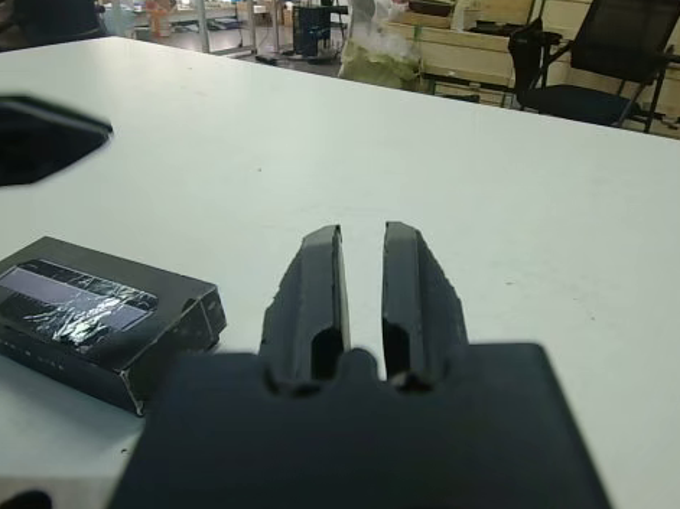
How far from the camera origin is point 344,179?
38.0cm

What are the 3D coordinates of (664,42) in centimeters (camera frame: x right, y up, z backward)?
(155.5, 101.9, -193.2)

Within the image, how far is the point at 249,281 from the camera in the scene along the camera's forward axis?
0.26m

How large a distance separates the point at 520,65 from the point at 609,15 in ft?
1.70

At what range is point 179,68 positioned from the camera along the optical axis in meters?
0.73

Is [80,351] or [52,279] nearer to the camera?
[80,351]

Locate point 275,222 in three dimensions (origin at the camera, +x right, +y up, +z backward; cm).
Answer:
(-4.7, 2.3, -31.4)

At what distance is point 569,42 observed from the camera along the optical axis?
7.372 feet

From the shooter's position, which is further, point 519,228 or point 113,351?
point 519,228

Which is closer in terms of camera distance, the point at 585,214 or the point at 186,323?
the point at 186,323

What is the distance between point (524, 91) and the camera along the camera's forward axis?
2.14 m

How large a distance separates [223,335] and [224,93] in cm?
48.2

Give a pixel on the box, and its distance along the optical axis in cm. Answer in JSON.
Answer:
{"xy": [110, 351], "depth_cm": 17.4}

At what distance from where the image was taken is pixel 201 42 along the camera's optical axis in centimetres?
425.5

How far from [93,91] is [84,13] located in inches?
76.69

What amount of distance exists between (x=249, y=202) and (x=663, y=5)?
8.349ft

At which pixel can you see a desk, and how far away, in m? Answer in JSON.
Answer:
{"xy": [368, 157], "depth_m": 0.428}

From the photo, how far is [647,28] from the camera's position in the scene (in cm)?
198.1

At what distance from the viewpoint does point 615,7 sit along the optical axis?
207.6 centimetres
